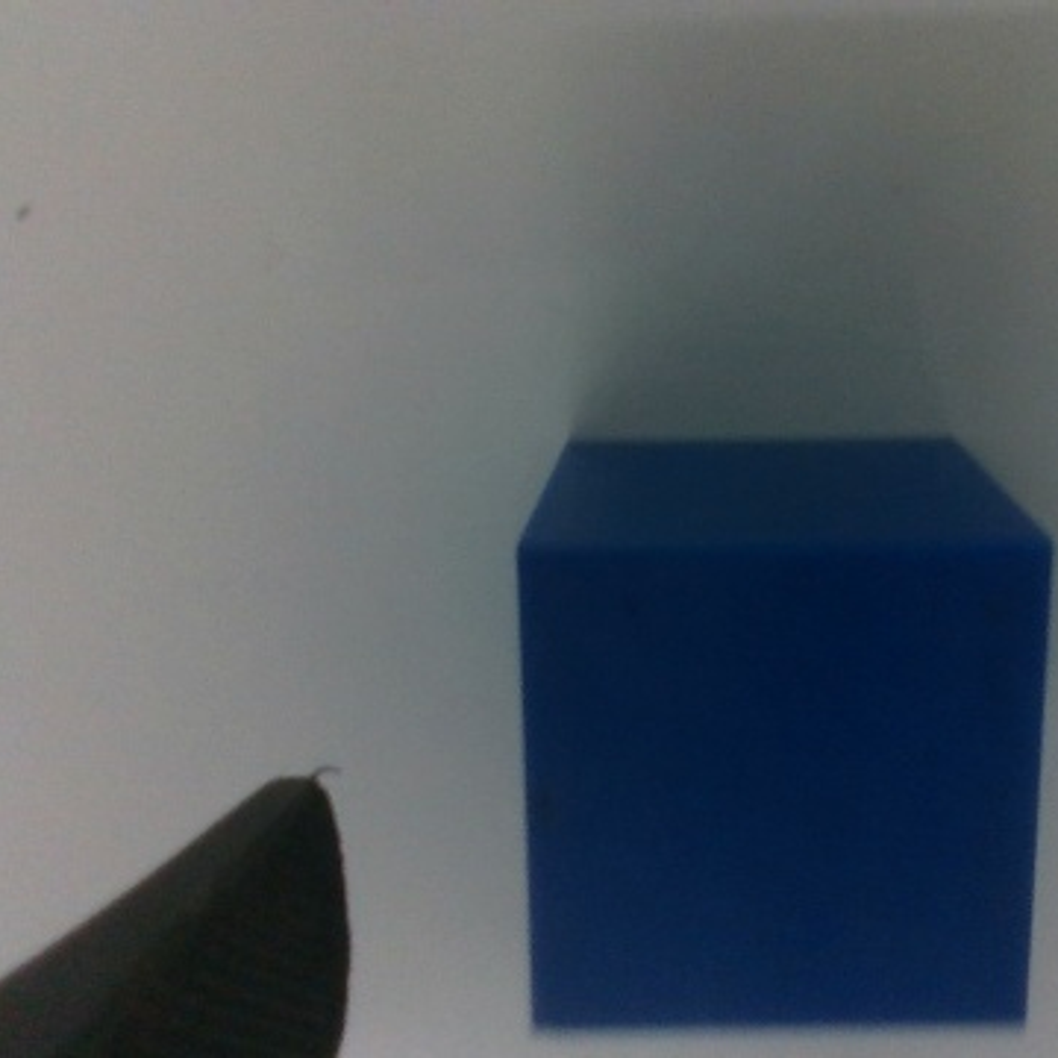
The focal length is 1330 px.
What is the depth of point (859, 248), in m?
0.162
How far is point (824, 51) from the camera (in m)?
0.156
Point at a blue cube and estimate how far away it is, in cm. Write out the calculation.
Position in the image: (783, 589)
Endpoints: (527, 734), (1038, 734)
Size in the image = 1038 - 527 = 511 px
True size ≈ 5.6 cm
Distance from the camera = focal length × true size / size in the image = 1330 × 5.6 / 511 = 14.6 cm
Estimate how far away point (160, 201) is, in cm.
15.9
